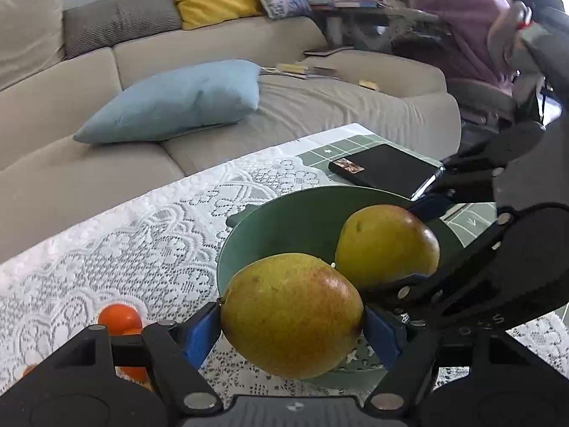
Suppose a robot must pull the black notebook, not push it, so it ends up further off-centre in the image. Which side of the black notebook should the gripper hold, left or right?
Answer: right
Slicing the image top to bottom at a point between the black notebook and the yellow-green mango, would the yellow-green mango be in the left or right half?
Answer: left
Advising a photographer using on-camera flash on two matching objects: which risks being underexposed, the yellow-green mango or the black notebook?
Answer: the black notebook
